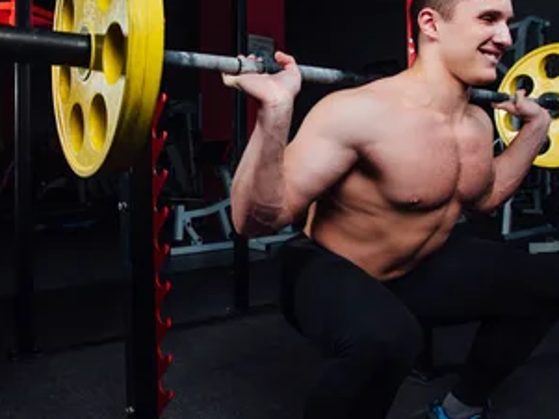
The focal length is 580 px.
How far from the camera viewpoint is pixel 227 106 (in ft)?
16.0

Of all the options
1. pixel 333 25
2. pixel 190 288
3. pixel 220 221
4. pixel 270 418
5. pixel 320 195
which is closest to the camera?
pixel 320 195

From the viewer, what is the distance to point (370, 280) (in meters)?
1.00

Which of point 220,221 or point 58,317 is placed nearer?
point 58,317

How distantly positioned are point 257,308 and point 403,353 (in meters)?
1.44

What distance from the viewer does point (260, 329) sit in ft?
6.85

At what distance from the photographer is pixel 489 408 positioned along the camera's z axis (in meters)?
1.34

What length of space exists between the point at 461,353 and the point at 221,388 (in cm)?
78

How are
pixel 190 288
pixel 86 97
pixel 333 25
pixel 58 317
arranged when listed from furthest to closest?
pixel 333 25
pixel 190 288
pixel 58 317
pixel 86 97

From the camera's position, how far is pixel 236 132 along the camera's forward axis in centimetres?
212

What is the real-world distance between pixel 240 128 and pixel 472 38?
1132 mm

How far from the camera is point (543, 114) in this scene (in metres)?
1.37

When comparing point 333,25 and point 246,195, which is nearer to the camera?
point 246,195

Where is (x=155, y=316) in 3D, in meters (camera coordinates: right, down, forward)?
(-0.23, 0.20, 1.09)

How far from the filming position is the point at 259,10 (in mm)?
4712

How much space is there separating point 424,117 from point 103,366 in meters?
1.20

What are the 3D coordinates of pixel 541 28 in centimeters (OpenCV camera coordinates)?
(172, -120, 389)

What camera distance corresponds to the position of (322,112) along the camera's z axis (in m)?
1.00

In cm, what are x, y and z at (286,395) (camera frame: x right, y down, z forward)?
(2, 47, 152)

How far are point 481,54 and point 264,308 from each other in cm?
146

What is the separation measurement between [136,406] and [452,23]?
3.04ft

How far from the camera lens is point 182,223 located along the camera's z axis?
3757 millimetres

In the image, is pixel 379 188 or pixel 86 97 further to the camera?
pixel 379 188
